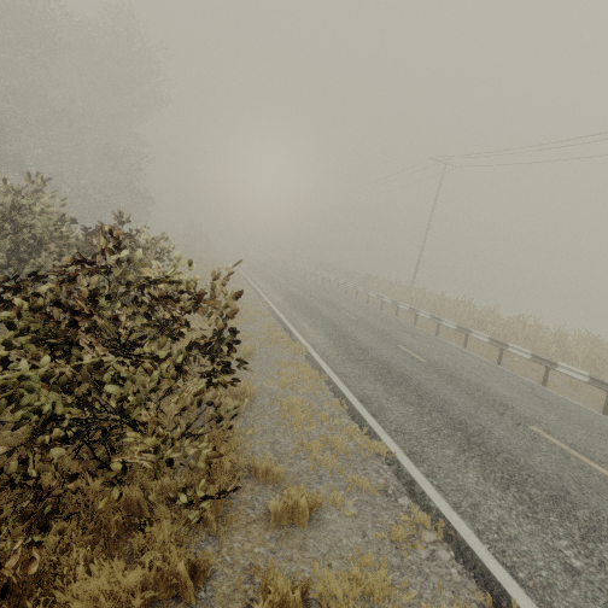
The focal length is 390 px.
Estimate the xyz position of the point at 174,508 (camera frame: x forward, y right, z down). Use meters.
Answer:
(4.66, -1.50, 2.35)

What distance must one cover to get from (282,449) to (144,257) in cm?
477

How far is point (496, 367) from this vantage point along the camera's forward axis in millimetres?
13642

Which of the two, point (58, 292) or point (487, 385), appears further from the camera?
point (487, 385)

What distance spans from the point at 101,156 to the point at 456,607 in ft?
112

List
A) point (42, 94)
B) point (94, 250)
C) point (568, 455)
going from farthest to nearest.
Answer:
point (42, 94) → point (94, 250) → point (568, 455)

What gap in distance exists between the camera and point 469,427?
773 centimetres

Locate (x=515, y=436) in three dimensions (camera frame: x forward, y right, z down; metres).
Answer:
(7.67, 4.15, 2.56)

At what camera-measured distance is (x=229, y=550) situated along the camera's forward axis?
4.17 metres

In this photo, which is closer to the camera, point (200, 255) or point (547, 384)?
point (547, 384)

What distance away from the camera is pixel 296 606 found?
343cm

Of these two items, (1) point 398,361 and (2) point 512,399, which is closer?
(2) point 512,399

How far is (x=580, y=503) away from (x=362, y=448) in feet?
10.4

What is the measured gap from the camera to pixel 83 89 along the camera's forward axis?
3063 cm

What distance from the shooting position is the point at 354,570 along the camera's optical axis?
13.6ft

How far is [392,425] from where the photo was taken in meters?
7.41

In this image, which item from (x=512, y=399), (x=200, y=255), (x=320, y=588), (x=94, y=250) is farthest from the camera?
(x=200, y=255)

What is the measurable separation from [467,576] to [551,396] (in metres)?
8.72

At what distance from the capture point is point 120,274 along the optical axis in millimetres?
4149

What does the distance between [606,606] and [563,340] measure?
15642mm

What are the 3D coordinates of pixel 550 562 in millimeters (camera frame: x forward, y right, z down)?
(4493, 2777, 2893)
